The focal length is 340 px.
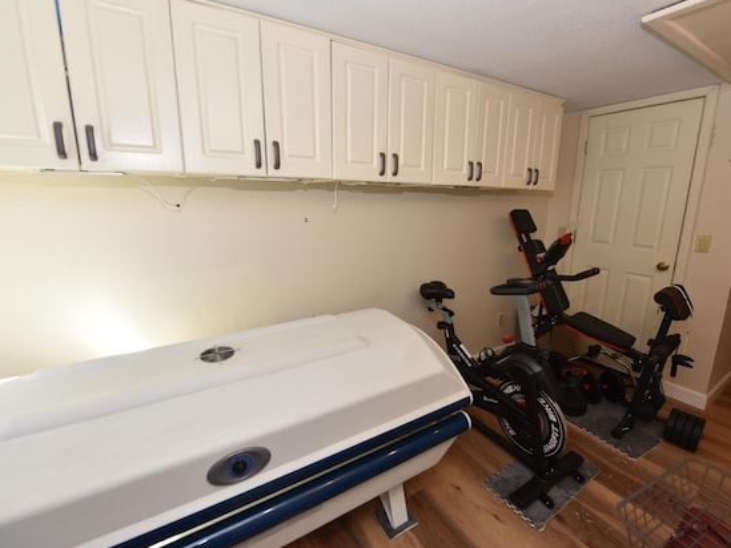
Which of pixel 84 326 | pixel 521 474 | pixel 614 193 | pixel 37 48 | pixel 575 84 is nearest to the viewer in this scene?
pixel 37 48

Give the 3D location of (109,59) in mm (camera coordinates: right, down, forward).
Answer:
(-880, -744, 1188)

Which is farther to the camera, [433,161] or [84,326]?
[433,161]

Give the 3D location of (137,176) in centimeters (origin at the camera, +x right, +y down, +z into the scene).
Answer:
(-99, -43, 151)

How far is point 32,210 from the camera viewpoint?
4.48 ft

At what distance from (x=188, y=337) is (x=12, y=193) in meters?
0.87

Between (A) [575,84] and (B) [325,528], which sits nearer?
(B) [325,528]

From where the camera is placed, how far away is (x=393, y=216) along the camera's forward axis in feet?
7.26

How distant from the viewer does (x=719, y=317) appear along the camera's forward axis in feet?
7.15

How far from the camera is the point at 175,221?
1606 millimetres

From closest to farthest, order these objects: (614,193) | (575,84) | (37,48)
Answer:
(37,48), (575,84), (614,193)

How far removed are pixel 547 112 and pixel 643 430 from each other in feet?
7.33

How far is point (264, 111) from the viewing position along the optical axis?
1460 millimetres

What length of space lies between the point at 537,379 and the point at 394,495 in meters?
0.89

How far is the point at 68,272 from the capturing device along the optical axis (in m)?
1.45

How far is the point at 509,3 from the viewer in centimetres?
129

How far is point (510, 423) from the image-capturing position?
1871 mm

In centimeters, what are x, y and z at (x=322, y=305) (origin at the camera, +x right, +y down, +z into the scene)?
(-25, 19, 204)

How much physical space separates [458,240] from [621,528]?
5.94 ft

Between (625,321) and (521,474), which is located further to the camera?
(625,321)

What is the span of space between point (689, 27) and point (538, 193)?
63.7 inches

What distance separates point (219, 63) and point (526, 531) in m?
2.36

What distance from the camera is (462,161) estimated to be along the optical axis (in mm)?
2071
